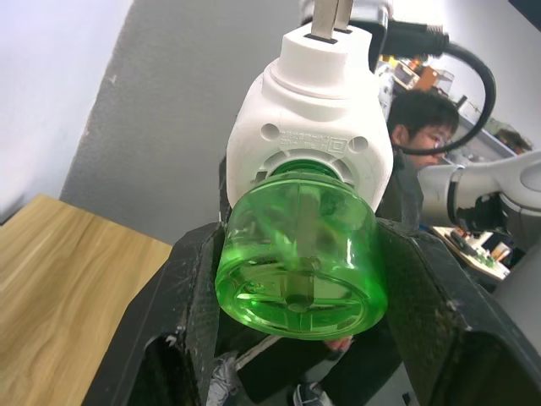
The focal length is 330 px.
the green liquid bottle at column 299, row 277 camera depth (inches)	3
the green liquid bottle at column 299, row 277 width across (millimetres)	41
